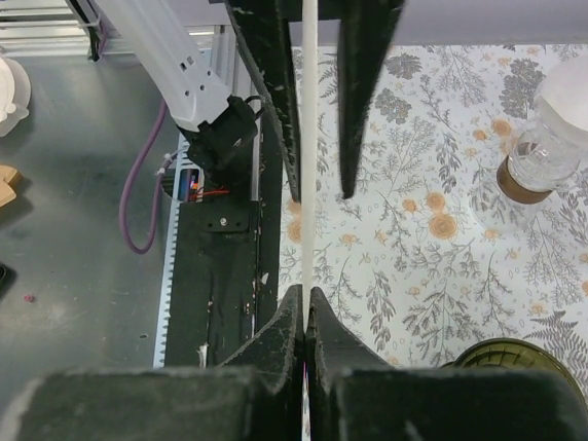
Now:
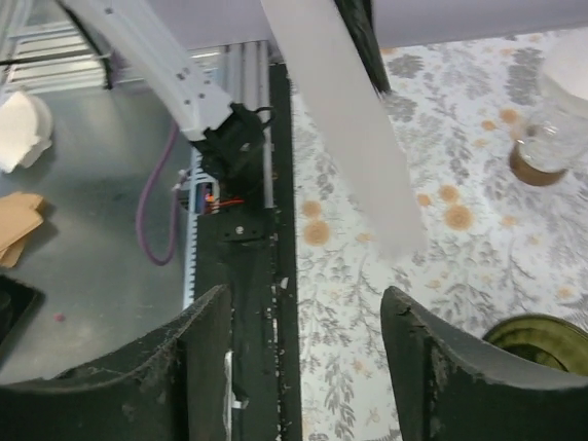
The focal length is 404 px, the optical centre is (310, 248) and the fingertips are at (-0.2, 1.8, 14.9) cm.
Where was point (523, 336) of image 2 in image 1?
[497, 358]
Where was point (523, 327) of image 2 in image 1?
[498, 350]
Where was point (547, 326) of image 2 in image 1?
[519, 350]
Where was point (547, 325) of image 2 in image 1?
[519, 349]
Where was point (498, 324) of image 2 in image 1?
[474, 344]
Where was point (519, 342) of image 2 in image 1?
[493, 363]
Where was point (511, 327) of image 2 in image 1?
[486, 349]
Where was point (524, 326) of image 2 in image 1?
[499, 349]
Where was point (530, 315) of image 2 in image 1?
[504, 337]
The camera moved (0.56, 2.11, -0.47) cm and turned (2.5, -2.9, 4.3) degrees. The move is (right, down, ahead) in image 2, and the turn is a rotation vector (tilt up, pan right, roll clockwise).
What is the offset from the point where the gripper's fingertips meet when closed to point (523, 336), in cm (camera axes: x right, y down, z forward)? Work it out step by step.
In image 1: (497, 358)
Lens distortion: small
Without the rotation = (497, 358) rotated by (-2.5, 2.9, -4.3) degrees = (534, 365)
Shift in y = 365 - 336 = 29 px
Pixels from centre = 365 - 248 = 117 px
Depth = (focal length * move down - pixels from centre * move ahead) / shift = (404 * 2.11 - 117 * (-0.47)) / 29 = (852.44 - (-54.99)) / 29 = 907.43 / 29 = 31.3 cm
Right of the camera ≈ 16.7 cm
Down from the camera ≈ 6.9 cm
Offset = (right, down, depth) - fingertips = (16.7, 6.9, 31.3) - (-0.2, 1.8, 14.9) = (16.9, 5.1, 16.4) cm
Between the fingers? no
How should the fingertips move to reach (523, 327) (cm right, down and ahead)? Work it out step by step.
In image 1: (498, 350)
Lens distortion: small
Without the rotation = (498, 350) rotated by (-2.5, 2.9, -4.3) degrees = (534, 356)
Shift in y = 356 - 327 = 29 px
Pixels from centre = 356 - 248 = 108 px
Depth = (focal length * move down - pixels from centre * move ahead) / shift = (404 * 2.11 - 108 * (-0.47)) / 29 = (852.44 - (-50.76)) / 29 = 903.2 / 29 = 31.1 cm
Right of the camera ≈ 16.6 cm
Down from the camera ≈ 6.2 cm
Offset = (right, down, depth) - fingertips = (16.6, 6.2, 31.1) - (-0.2, 1.8, 14.9) = (16.8, 4.4, 16.2) cm
Between the fingers? no
